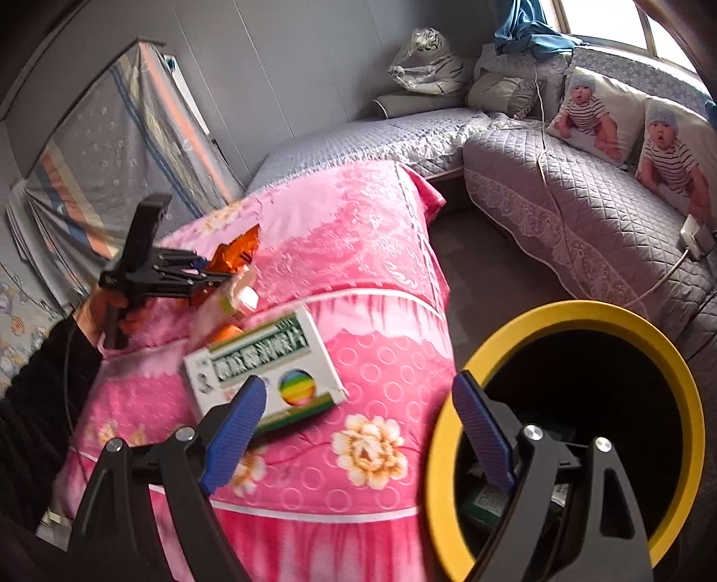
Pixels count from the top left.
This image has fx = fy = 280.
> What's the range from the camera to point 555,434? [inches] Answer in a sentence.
Seen from the camera, point 555,434 lies at a depth of 9.4in.
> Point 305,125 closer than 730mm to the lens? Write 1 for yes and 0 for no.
0
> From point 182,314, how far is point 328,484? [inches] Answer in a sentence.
The actual distance between point 182,314 and point 328,484 is close to 12.3in.
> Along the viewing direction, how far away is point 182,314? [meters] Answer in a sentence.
The estimated depth of point 182,314 from the camera is 0.330m.
